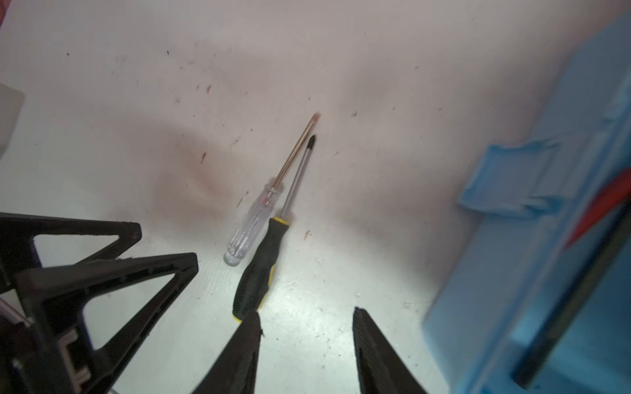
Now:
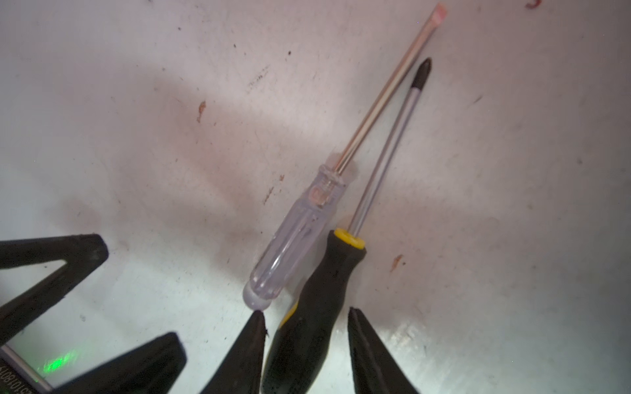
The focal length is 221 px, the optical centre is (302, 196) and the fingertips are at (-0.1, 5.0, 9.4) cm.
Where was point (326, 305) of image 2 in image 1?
[267, 253]
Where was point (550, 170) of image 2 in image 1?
[369, 184]
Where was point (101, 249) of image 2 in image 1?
[139, 232]
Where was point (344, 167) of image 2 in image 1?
[277, 185]
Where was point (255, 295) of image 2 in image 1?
[231, 256]
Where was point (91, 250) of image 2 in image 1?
[133, 232]
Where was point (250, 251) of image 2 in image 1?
[228, 236]
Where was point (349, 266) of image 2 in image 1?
[280, 233]
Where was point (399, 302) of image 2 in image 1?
[309, 256]
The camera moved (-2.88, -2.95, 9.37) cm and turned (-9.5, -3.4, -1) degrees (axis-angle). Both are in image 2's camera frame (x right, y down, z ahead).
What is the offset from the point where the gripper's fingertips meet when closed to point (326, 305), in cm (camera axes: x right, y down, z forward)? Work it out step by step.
Match in image 1: (267, 253)
Lens distortion: small
With the camera's turn undone = (267, 253) rotated by (9.5, 3.4, 1) degrees = (281, 214)
Disparity in y = 214 - 305 = -91 px
Pixels from centre = 214 - 196 = 18 px
Depth = (focal length * move down - pixels from centre * move ahead) / disparity = (221 * (-2.95) - 18 * 9.37) / (-91) = (-651.95 - 168.66) / (-91) = -820.61 / (-91) = 9.0 cm
Right of the camera ≈ 1.0 cm
Down from the camera ≈ 4.2 cm
Offset = (right, down, depth) - fingertips = (1.0, 4.2, 9.0) - (-0.1, 5.0, 9.4) = (1.1, -0.8, -0.4) cm
Would closing now pinch that exact spot? yes
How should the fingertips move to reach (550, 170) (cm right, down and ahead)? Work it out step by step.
Match in image 1: (369, 184)
Lens distortion: small
With the camera's turn undone = (369, 184) rotated by (9.5, 3.4, 1) degrees = (386, 147)
Disparity in x = 386 - 550 = -164 px
Pixels from centre = 386 - 302 = 84 px
Depth = (focal length * move right - pixels from centre * move ahead) / disparity = (221 * (-2.88) - 84 * 9.37) / (-164) = (-636.48 - 787.08) / (-164) = -1423.56 / (-164) = 8.7 cm
Right of the camera = (x - centre x) * depth / focal length = (550 - 302) * 8.7 / 221 = 9.8 cm
Down from the camera = (y - centre y) * depth / focal length = (170 - 196) * 8.7 / 221 = -1.0 cm
Offset = (right, down, depth) - fingertips = (9.8, -1.0, 8.7) - (-0.1, 5.0, 9.4) = (9.9, -6.0, -0.7) cm
Would closing now pinch that exact spot? no
